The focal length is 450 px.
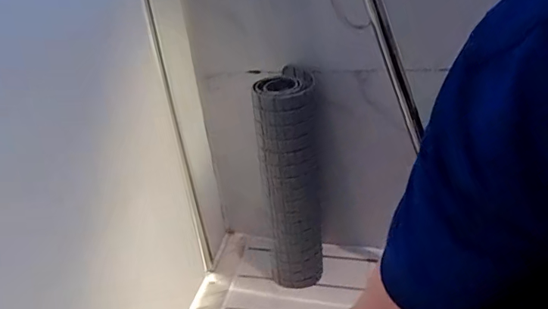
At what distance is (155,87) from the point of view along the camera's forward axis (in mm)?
716

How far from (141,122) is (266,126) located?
9.27 inches

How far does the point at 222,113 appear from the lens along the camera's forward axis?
2.687 feet

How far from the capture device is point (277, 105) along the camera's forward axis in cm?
61.8

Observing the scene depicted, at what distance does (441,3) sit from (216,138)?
17.57 inches

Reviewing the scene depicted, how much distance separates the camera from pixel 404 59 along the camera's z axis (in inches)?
25.58

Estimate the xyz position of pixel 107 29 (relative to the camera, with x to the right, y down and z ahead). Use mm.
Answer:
(-200, -149, 539)

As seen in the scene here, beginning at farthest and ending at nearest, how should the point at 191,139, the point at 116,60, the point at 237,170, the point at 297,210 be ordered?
the point at 237,170
the point at 191,139
the point at 297,210
the point at 116,60

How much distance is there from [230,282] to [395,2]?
0.545 metres

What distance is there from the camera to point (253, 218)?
3.120 ft

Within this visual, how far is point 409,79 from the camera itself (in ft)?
2.157

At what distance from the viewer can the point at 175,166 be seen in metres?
0.849

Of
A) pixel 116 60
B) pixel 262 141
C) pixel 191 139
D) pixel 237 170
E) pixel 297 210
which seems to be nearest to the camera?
pixel 116 60

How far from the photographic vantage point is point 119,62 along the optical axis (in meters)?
0.615

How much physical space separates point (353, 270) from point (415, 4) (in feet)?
1.574

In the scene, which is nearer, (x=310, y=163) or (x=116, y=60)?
(x=116, y=60)

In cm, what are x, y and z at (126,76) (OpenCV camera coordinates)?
(-21.7, -11.4, 66.2)

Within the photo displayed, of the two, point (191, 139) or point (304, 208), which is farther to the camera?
point (191, 139)

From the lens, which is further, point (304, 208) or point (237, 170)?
point (237, 170)

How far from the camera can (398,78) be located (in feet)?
2.137

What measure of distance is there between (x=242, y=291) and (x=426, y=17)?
546 millimetres

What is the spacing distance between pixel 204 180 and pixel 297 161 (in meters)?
0.274

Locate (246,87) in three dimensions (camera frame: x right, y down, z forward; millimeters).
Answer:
(-50, -120, 808)
